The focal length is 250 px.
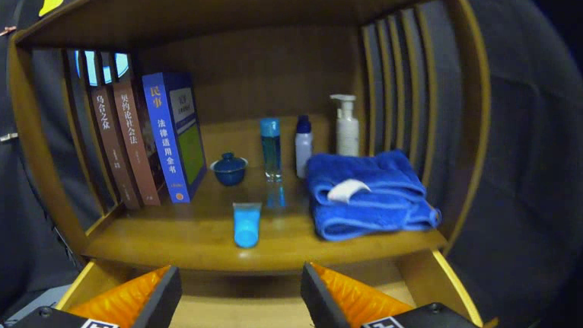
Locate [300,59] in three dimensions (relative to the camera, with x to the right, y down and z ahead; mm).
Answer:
(29, -260, 503)

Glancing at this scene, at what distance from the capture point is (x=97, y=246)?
266mm

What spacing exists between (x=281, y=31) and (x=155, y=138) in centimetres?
37.0

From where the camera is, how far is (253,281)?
1.171 feet

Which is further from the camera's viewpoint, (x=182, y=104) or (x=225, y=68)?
(x=225, y=68)

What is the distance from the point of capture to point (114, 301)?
7.4 centimetres

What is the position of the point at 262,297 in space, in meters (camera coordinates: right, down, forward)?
(-0.033, 0.230, 0.325)

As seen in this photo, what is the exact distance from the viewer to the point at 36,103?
187 millimetres

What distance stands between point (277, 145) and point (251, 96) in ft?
0.492

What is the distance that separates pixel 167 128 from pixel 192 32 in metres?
0.245

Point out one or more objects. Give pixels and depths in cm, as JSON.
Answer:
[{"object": "tall blue bottle", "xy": [271, 148], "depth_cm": 47.2}, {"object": "small light-blue cup", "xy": [246, 224], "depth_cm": 30.6}, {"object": "countertop", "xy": [198, 243], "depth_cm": 30.2}, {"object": "pump bottle", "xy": [346, 125], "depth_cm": 47.0}, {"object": "folded blue towel", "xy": [370, 198], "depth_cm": 30.7}, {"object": "lidded blue bowl", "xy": [229, 170], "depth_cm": 45.3}]

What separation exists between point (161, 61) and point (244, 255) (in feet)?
1.638

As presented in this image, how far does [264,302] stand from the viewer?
0.314 m

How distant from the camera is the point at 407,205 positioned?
1.004 ft

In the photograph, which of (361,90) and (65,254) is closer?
(361,90)

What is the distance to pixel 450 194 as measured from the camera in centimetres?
27.6

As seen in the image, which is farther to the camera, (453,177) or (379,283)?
(379,283)

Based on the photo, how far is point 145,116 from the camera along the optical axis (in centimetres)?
37.1
